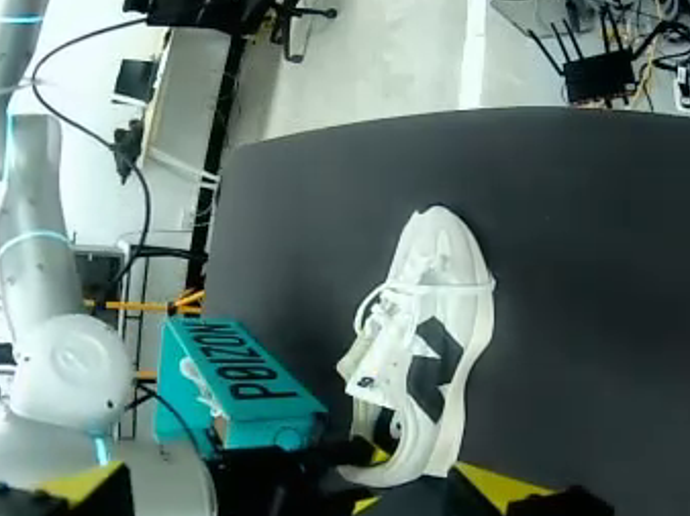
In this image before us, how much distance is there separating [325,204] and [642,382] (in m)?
0.512

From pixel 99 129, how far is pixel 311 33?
1.645m

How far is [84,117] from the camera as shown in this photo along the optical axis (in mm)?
2590

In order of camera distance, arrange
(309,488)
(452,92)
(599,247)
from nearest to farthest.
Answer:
(309,488)
(599,247)
(452,92)

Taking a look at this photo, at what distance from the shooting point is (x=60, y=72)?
2.414 meters

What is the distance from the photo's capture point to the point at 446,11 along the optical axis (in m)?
1.523

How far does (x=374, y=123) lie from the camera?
0.598 meters

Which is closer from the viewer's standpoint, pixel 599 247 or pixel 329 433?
pixel 599 247

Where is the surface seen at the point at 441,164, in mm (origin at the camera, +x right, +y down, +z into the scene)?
(115, -111, 489)

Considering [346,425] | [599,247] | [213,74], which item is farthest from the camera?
[213,74]

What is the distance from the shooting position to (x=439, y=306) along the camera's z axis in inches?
15.22

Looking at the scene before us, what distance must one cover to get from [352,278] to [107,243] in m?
2.876

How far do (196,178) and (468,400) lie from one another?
10.595ft

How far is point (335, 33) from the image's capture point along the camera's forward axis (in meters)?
2.173

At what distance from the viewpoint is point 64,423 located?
0.253 meters

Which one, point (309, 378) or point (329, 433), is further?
point (309, 378)

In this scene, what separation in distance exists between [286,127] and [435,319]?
2.311 metres

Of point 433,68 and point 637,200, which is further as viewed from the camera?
point 433,68

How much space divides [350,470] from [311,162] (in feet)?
1.689

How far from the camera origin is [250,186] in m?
0.935

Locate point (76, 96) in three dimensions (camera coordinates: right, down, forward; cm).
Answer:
(-186.3, -125.5, 252.3)

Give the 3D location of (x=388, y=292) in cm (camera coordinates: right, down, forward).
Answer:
(4.1, 3.2, 40.1)

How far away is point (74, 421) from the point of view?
259 mm
